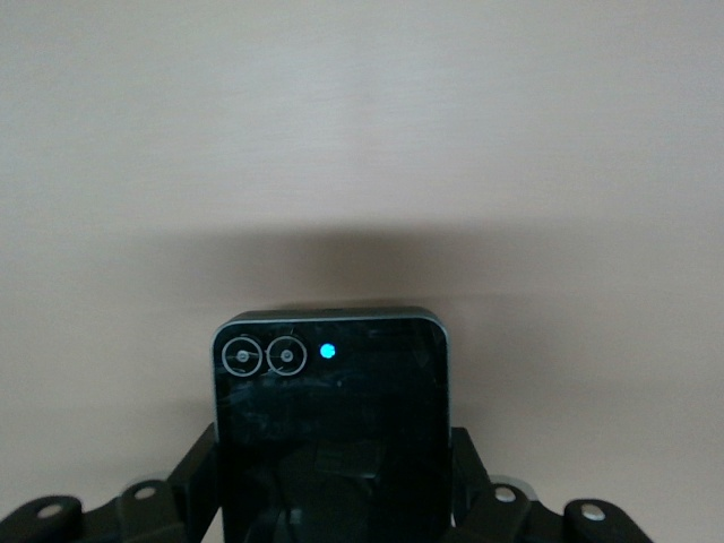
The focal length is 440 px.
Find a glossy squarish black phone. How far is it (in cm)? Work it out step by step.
Position in the image: (333, 413)
Endpoints: (216, 430), (448, 424)
Span in the image = √((448 − 216)² + (430 − 424)²) = 232 px
True span ≈ 7.2 cm
Depth = focal length × true span ÷ span in the image = 440 × 7.2 ÷ 232 = 13.7 cm
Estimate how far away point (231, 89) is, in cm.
15.9
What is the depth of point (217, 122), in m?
0.162
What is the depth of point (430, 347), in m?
0.132
